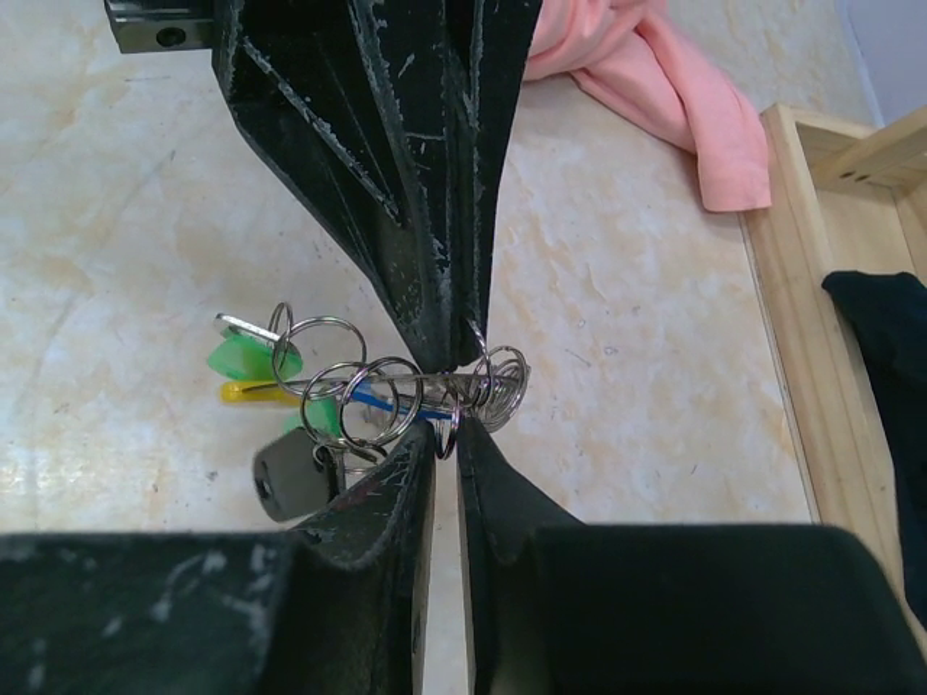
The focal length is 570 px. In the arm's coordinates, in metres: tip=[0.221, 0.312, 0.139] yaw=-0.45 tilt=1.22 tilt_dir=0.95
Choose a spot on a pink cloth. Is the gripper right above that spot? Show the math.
Pink cloth: at (619, 47)
Where the gripper would land: (449, 429)
Error right in the picture ≈ 0.163 m
Error up in the picture ≈ 0.286 m
Picture right, in the arm's axes = (cos(yaw), sin(yaw)) = (cos(-0.45), sin(-0.45)) = (0.900, -0.435)
Picture up, in the arm's axes = (-sin(yaw), cos(yaw)) = (0.435, 0.900)
Move = error right × picture right + error up × picture up = 0.163 × (0.900, -0.435) + 0.286 × (0.435, 0.900) = (0.271, 0.186) m
Goal = tip + move = (0.221, 0.312) + (0.271, 0.186) = (0.492, 0.498) m
Distance to move = √(0.271² + 0.186²) = 0.329 m
Lined up (within 0.02 m)? 0.329 ≥ 0.02, so no
